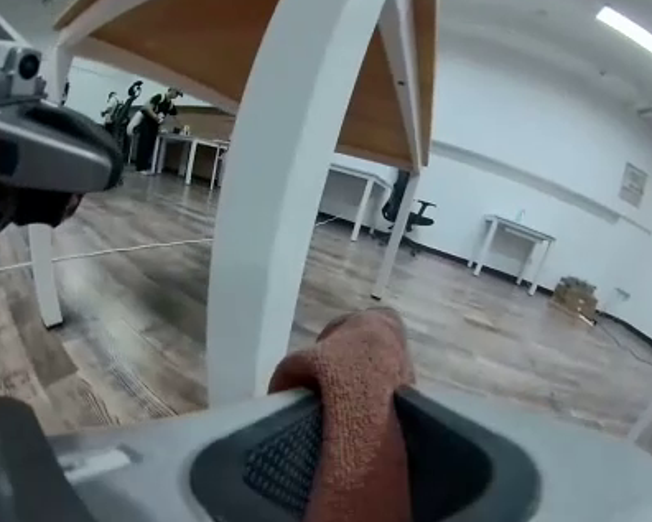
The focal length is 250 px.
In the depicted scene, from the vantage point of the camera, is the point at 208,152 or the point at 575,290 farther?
the point at 208,152

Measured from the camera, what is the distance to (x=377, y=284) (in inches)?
49.58

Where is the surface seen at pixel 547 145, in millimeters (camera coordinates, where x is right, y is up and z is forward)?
(2691, 1478, 2171)

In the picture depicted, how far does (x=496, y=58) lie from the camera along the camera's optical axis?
2169 mm

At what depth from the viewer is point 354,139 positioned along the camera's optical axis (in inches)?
39.73

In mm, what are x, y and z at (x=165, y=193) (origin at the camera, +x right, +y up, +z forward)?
(-1834, 749, 2606)

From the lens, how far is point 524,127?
2.250 m

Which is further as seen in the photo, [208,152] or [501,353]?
[208,152]

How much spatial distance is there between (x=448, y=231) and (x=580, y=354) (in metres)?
2.223

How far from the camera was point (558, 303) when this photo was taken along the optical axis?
2187 millimetres

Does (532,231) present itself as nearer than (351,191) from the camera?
Yes

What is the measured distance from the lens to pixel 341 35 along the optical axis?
0.384ft

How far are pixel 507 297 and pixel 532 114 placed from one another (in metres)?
2.379

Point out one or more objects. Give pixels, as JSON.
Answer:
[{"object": "cloth", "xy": [354, 428]}]

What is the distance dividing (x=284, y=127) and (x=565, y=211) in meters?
3.780

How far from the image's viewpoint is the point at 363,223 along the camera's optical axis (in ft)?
11.043

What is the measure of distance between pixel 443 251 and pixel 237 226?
3326mm

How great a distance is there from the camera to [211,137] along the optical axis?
4.157 metres
